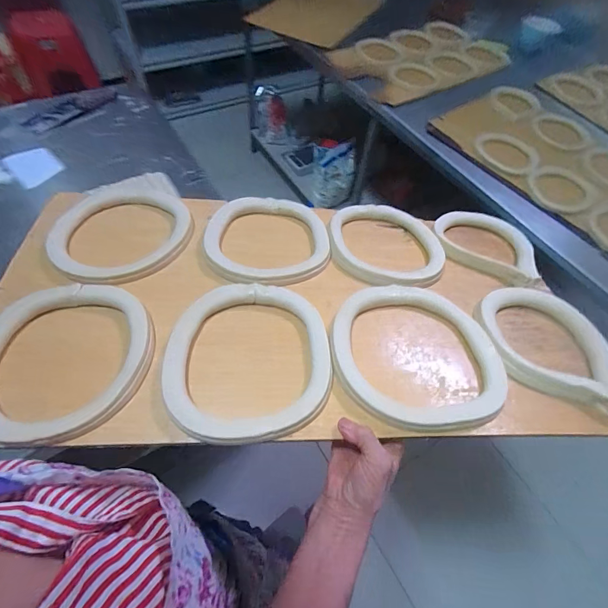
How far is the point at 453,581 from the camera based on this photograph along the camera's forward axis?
5.384 ft

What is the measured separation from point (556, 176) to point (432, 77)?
67.2 centimetres

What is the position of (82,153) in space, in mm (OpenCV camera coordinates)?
(-661, -447, 1043)

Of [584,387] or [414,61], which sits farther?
[414,61]

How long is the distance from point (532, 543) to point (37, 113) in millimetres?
2529

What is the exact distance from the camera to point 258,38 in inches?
83.83

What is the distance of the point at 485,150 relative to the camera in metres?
1.082

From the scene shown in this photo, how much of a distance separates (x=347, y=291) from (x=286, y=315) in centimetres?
9.4

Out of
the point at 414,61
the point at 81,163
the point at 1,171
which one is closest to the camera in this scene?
the point at 1,171

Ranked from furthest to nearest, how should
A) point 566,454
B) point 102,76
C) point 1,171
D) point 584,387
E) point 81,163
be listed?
point 102,76 > point 566,454 > point 81,163 > point 1,171 > point 584,387

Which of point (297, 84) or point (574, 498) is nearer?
point (574, 498)

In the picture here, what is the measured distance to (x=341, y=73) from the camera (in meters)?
1.788

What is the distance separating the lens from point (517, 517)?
5.264ft

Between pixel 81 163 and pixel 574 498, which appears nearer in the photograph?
pixel 81 163

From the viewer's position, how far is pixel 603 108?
1268mm

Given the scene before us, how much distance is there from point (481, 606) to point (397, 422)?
187.3 centimetres

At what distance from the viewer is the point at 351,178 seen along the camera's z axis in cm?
177.9

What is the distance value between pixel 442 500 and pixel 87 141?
2150 millimetres

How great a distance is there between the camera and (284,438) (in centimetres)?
35.8

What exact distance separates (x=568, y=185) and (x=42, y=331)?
4.145ft

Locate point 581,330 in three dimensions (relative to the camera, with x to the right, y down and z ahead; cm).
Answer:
(37.6, 3.6, 47.3)

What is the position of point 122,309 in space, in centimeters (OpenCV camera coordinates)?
(-23.2, 0.7, 44.7)

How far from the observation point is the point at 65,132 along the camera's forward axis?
1.045 meters
